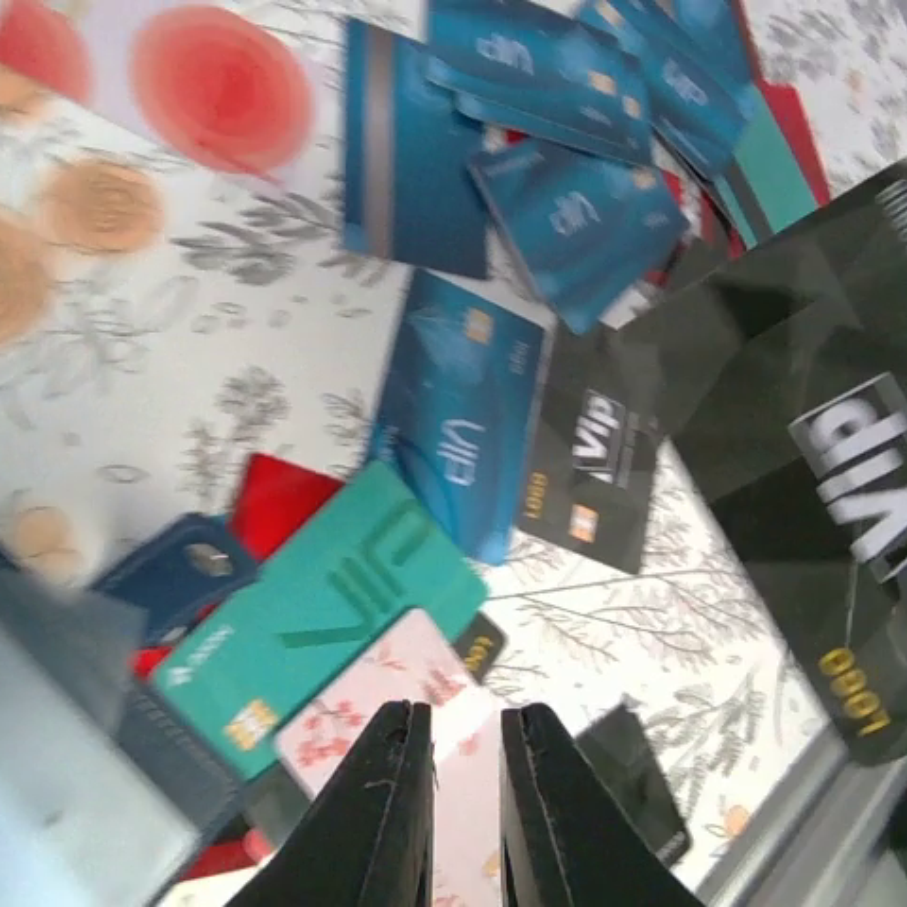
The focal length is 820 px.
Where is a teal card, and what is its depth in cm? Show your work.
Pixel: (312, 615)
Edge pixels: (212, 743), (436, 527)
Apparent span = √((436 - 212)² + (743 - 527)²) = 311 px
Actual span ≈ 8.4 cm
Depth = focal length × actual span / apparent span = 820 × 8.4 / 311 = 22.1 cm
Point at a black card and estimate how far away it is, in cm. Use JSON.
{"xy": [860, 473], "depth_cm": 12.5}
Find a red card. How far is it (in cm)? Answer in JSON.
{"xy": [286, 501], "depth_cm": 22.5}
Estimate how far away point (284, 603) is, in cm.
21.7
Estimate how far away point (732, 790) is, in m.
0.281
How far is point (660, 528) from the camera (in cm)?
28.9
